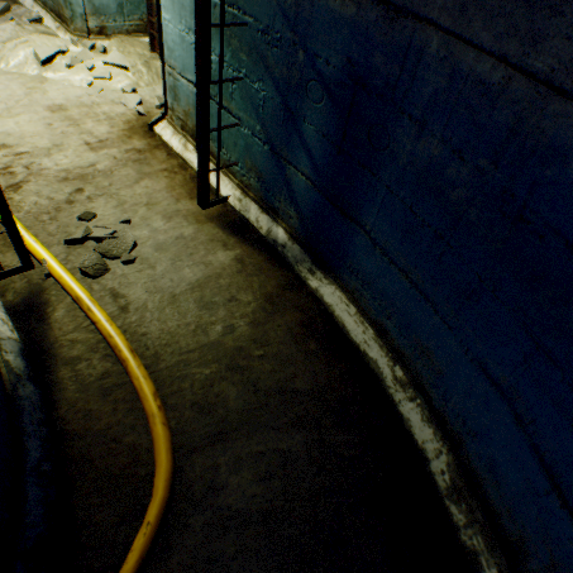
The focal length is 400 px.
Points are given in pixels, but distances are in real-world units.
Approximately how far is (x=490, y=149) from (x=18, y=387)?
2.14m

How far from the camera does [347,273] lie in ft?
7.83

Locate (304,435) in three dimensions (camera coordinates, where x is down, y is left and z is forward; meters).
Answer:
(0.72, -0.09, 2.00)

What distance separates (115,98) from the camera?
3.88 meters

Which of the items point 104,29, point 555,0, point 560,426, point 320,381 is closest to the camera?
point 555,0

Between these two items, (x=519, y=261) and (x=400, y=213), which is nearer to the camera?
(x=519, y=261)

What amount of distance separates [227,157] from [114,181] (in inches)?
33.9

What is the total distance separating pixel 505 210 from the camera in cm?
138

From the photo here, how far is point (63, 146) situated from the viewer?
3251 millimetres

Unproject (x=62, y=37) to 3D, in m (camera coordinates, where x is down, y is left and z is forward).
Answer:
(-2.75, 2.45, 4.45)

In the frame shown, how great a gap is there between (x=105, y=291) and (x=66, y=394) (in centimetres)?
63

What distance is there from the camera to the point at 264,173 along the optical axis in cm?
269

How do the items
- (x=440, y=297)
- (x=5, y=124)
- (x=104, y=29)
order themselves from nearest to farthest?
(x=440, y=297) < (x=5, y=124) < (x=104, y=29)

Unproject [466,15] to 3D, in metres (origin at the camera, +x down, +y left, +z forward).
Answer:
(-0.92, -0.61, 1.29)

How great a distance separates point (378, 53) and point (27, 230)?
225 centimetres

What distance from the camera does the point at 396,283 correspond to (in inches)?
79.7

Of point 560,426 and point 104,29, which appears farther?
point 104,29

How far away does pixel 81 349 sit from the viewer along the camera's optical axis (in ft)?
7.01

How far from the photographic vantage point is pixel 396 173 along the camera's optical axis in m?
1.79

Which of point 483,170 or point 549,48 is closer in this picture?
point 549,48

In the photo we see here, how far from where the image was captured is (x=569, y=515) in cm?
132

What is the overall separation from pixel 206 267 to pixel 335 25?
1.54m

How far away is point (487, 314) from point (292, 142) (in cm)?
145
